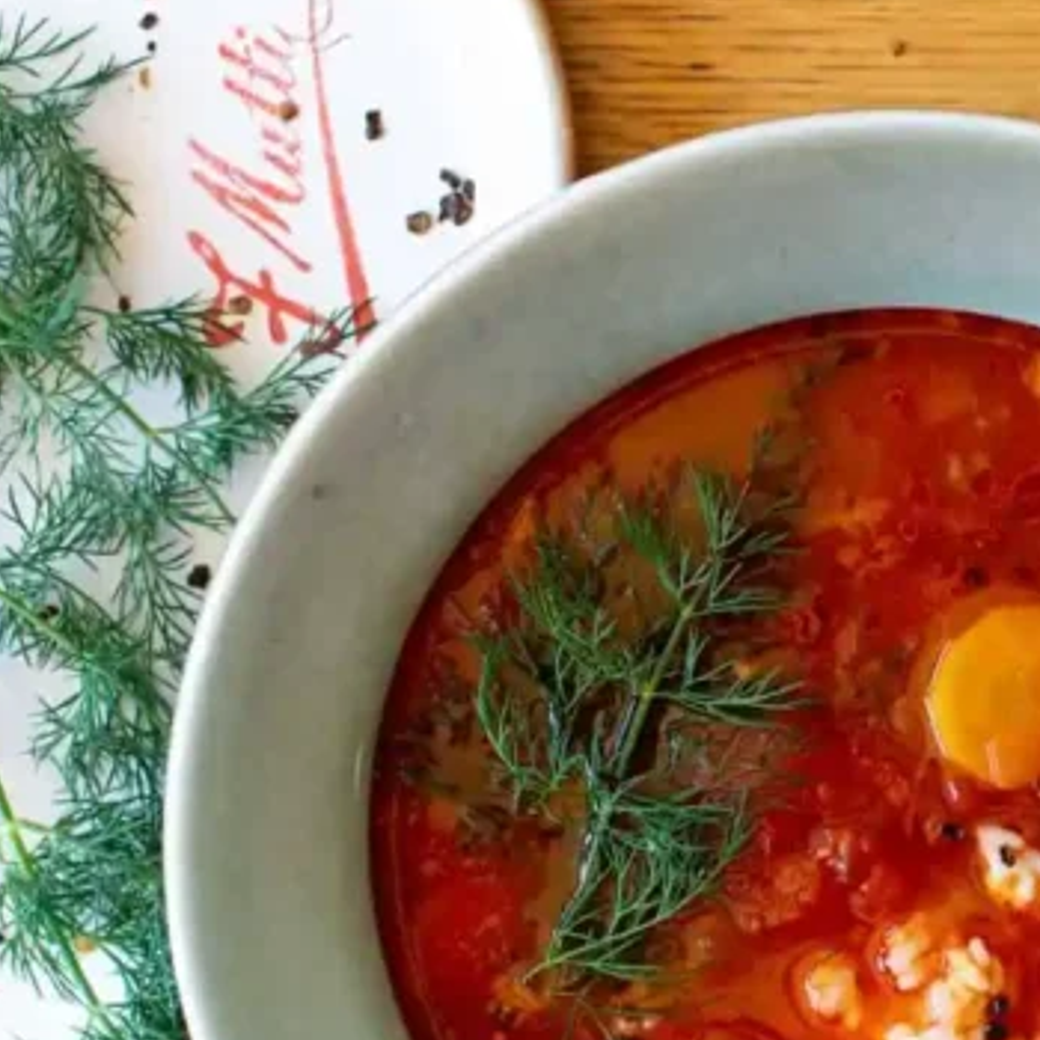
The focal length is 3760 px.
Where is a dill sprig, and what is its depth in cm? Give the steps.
Location: (640, 708)
Edges: (589, 982), (681, 476)
Size in pixels = sqrt((681 - 589)^2 + (982 - 476)^2) = 514 px
Real size ≈ 7.7 cm
Depth = focal length * real size / size in pixels = 3760 * 7.7 / 514 = 56.3 cm
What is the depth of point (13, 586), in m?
0.607
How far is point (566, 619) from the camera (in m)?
0.568
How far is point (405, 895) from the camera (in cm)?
57.4
